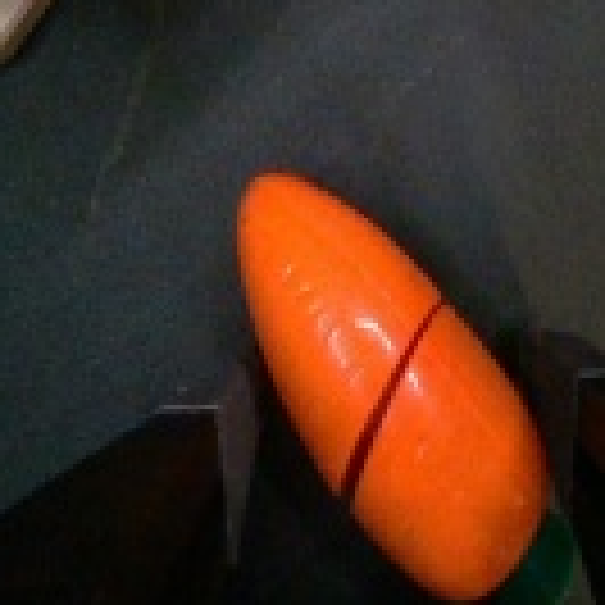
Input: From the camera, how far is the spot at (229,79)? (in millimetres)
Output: I'd say 146 millimetres.
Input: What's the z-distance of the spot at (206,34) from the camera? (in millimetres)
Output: About 145 millimetres.
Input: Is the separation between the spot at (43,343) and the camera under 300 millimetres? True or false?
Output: true
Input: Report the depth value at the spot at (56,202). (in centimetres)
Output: 15.2 centimetres, roughly.
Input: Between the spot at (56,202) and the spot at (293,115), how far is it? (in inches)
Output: Straight line: 2.0 inches.
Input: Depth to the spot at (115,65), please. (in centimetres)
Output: Roughly 14.7 centimetres from the viewpoint.
